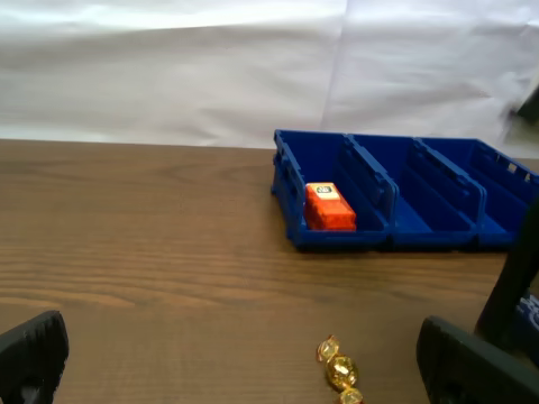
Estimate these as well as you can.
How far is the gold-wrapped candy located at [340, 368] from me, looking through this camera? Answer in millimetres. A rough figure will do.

265 mm

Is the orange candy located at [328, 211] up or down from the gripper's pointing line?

down

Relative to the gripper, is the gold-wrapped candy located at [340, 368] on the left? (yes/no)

no

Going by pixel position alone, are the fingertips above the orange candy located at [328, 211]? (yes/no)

no

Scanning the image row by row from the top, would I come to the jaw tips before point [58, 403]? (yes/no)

yes

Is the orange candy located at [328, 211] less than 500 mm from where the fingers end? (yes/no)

yes

